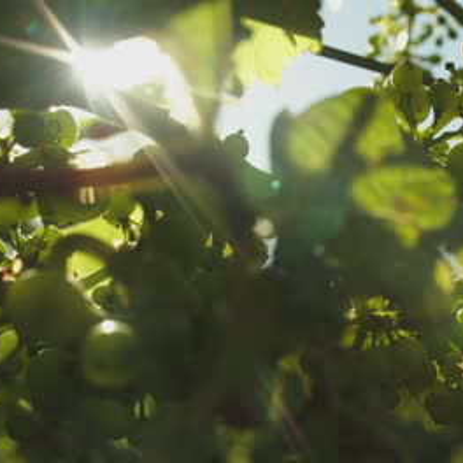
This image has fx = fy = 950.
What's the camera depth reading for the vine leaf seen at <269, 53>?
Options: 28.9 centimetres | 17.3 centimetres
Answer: 28.9 centimetres
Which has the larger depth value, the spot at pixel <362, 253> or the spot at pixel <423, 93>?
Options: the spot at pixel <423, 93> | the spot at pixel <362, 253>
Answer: the spot at pixel <423, 93>
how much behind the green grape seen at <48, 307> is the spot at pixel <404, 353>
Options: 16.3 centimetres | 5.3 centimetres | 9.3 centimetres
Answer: 5.3 centimetres
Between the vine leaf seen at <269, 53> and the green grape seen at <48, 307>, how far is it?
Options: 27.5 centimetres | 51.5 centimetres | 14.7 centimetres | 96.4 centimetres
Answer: 14.7 centimetres
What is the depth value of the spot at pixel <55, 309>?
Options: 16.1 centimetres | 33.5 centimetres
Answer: 16.1 centimetres
